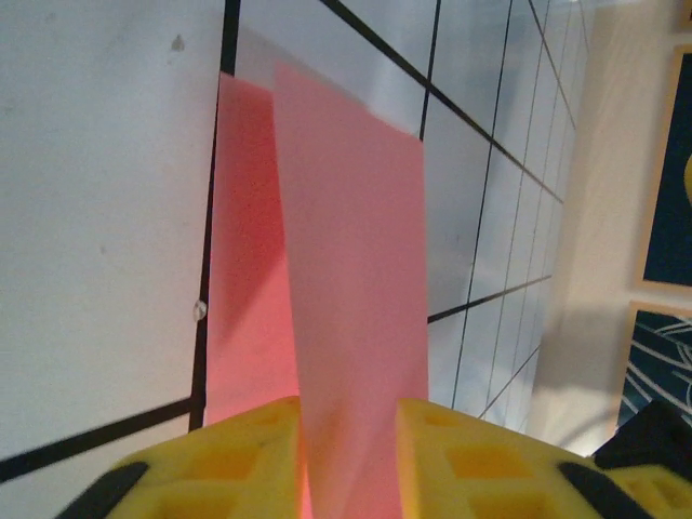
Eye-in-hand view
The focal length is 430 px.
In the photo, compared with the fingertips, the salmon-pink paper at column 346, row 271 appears higher.
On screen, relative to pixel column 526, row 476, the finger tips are higher.
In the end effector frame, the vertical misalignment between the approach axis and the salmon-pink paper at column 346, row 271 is 2.0 cm up.
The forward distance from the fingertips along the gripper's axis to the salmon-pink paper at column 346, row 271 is 3.1 cm.
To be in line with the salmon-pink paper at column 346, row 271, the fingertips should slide 0.1 cm left.
